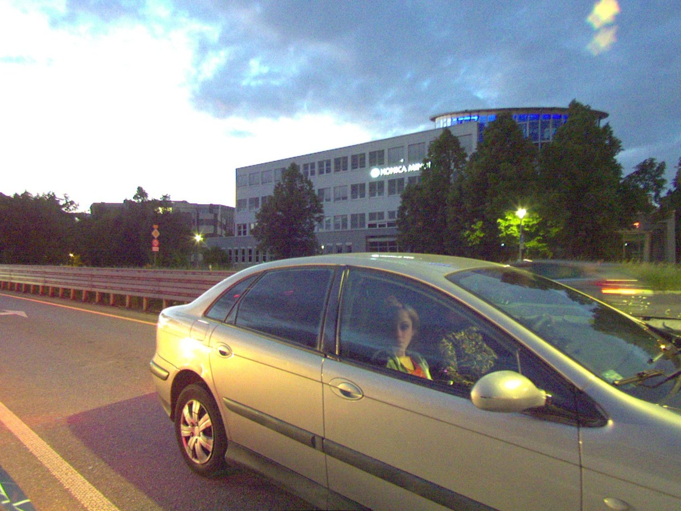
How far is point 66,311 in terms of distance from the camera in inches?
458

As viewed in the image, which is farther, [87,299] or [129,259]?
[129,259]

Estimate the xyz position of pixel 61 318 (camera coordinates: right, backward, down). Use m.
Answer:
(-7.03, -10.41, 1.54)

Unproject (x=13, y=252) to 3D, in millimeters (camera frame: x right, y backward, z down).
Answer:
(-39892, -50272, -384)

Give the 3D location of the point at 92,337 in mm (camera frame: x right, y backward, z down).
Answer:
(-4742, -7925, 1508)

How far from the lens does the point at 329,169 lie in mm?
60446

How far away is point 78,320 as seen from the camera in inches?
391

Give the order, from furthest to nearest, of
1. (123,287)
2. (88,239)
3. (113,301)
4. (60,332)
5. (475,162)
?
(88,239), (475,162), (113,301), (123,287), (60,332)

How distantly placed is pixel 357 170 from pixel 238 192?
21373mm

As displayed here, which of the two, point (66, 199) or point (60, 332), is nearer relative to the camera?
point (60, 332)

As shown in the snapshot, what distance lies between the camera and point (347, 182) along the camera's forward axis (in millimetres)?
53829

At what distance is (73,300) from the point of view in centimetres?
1469

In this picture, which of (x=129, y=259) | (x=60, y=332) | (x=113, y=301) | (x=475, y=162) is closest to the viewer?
(x=60, y=332)

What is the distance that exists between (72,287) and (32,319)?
397 cm

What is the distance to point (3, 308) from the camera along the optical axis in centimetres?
1246

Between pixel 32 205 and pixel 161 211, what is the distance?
609 inches

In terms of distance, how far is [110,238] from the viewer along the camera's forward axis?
6178 cm

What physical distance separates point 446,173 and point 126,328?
31.7 meters

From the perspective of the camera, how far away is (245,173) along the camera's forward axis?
64062 mm

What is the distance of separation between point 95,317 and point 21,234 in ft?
163

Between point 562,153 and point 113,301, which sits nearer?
point 113,301

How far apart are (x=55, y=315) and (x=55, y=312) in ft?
1.99

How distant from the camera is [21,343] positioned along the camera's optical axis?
24.1 feet
